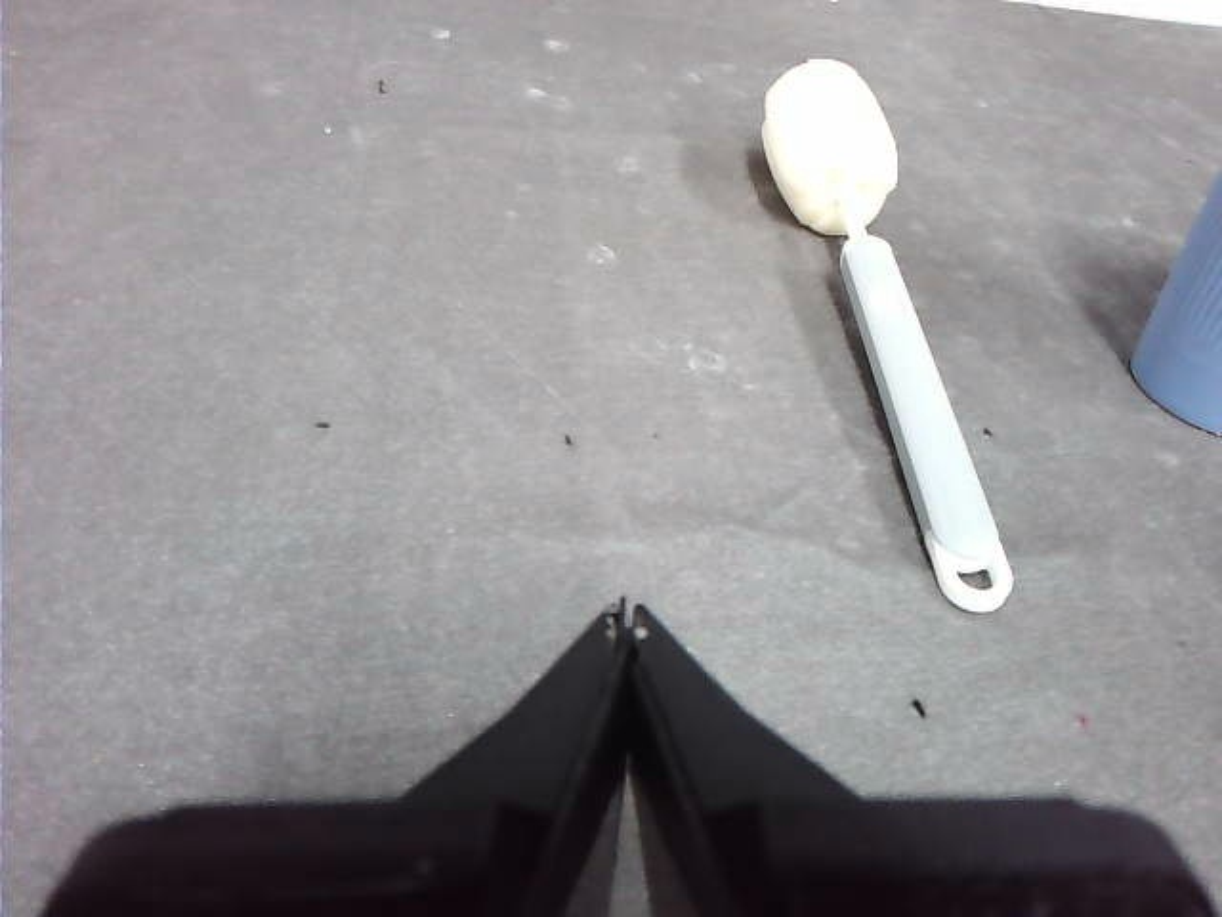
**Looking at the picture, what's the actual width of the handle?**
Side to side, the width of the handle is about 2.0 centimetres.

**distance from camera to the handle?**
The distance from the camera to the handle is 26.3 centimetres.

